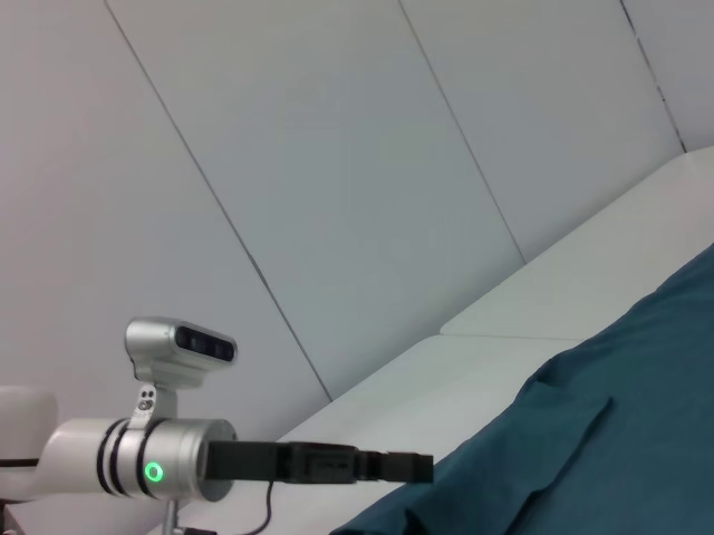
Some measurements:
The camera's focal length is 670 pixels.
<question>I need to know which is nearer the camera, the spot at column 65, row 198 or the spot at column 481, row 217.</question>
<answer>The spot at column 65, row 198.</answer>
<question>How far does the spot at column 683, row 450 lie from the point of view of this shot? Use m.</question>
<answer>About 0.455 metres.</answer>
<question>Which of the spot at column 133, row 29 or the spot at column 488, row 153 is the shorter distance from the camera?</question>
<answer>The spot at column 133, row 29.</answer>
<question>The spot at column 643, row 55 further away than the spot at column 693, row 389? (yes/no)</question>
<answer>Yes.</answer>
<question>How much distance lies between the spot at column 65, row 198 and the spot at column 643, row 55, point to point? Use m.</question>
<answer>About 0.947 metres.</answer>
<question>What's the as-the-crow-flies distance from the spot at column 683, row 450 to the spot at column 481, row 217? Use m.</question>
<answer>About 0.643 metres.</answer>
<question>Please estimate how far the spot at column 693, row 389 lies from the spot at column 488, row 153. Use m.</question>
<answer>About 0.620 metres.</answer>
